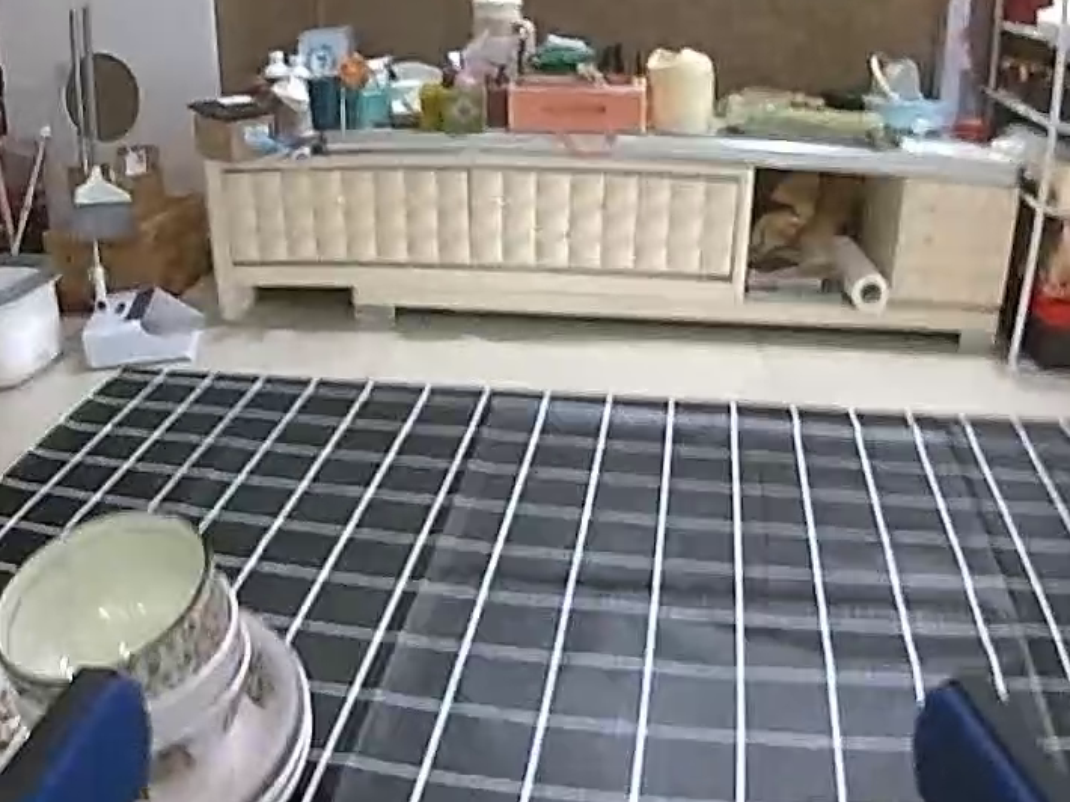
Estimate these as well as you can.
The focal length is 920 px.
Question: 0.8 meters: is the long cream sideboard wider than that? Reply YES or NO.
Answer: NO

